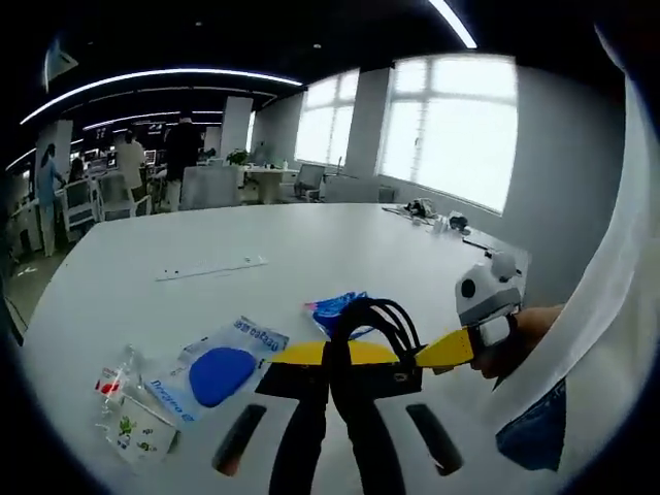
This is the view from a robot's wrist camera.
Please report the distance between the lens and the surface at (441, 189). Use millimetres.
around 2188 millimetres

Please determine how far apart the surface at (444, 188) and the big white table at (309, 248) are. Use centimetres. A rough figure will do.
around 206 centimetres

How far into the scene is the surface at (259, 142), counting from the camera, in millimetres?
around 5812 millimetres

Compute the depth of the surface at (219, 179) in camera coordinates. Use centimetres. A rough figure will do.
around 142 centimetres

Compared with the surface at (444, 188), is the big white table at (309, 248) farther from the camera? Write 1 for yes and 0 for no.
0

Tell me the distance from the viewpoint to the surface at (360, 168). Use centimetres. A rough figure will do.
around 302 centimetres

